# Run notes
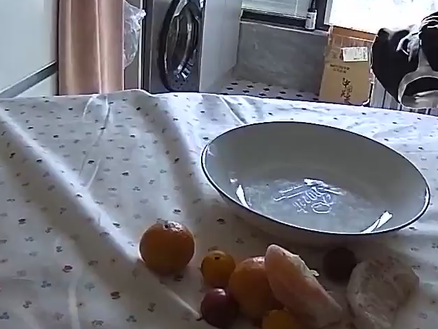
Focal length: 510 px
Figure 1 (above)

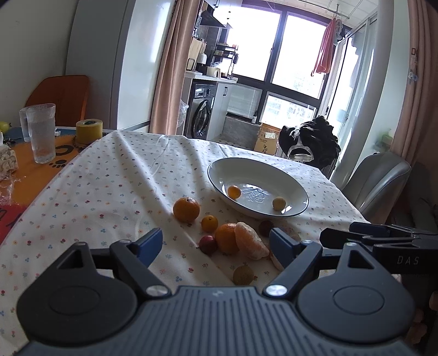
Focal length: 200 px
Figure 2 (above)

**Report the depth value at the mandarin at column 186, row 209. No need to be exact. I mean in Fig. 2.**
0.29 m

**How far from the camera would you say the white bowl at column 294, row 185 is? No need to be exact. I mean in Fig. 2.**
0.42 m

